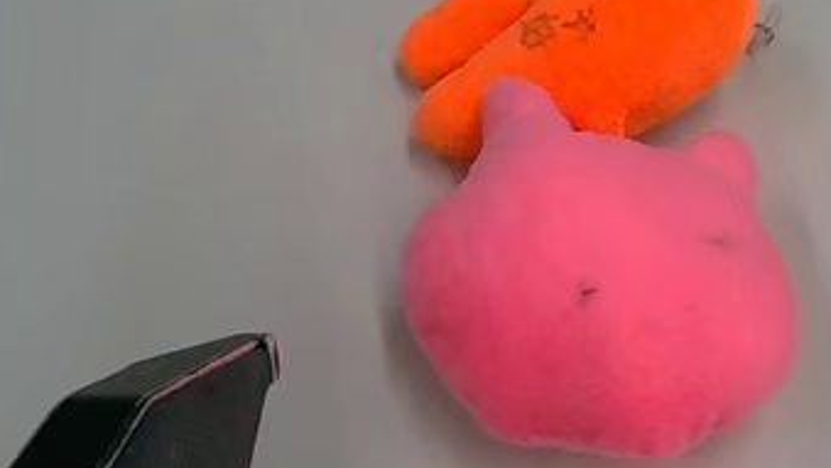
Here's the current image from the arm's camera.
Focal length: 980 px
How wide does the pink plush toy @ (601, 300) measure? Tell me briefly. Somewhere near 0.084 meters.
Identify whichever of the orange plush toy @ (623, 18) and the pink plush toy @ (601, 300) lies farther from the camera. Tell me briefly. Looks like the orange plush toy.
